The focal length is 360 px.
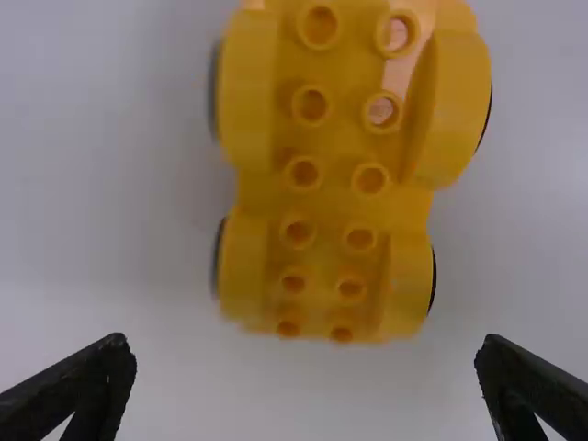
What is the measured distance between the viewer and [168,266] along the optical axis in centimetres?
12.7

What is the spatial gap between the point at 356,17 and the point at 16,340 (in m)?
0.172

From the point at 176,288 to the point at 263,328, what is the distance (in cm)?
4.7

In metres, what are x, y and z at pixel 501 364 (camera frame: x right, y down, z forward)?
(0.047, 0.033, 0.084)

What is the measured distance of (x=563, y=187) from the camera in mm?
111

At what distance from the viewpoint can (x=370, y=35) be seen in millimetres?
72

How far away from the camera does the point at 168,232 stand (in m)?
0.122

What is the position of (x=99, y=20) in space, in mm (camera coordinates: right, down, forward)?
(-54, -54, 94)

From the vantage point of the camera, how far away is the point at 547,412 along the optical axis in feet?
0.226

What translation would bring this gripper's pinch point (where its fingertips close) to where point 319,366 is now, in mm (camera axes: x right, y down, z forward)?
(7, 24, 52)

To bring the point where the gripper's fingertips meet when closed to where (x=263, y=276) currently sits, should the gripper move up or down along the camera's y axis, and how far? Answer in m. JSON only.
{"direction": "up", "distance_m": 0.022}

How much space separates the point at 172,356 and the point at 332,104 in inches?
4.80

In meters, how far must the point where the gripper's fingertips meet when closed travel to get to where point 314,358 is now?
0.054

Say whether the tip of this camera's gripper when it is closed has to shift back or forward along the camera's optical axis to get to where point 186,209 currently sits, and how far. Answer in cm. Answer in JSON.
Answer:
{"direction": "forward", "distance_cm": 2.3}

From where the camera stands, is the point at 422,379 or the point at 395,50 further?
the point at 422,379

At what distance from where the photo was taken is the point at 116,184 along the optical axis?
0.114 meters

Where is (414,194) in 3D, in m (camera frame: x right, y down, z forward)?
(0.027, -0.007, 0.086)

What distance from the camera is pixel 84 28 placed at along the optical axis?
95mm

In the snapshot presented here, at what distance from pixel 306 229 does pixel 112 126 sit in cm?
6.8

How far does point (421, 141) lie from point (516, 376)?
5.5 centimetres

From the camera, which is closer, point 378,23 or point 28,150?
point 378,23

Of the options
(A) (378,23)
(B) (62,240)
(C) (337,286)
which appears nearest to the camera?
(A) (378,23)

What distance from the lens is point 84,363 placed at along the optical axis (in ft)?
0.246

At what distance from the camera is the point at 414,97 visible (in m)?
0.075

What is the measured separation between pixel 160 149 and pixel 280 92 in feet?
0.168

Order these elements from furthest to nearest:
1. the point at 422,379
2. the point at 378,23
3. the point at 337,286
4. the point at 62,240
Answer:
the point at 422,379 > the point at 62,240 > the point at 337,286 > the point at 378,23

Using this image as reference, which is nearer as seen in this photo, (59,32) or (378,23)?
(378,23)
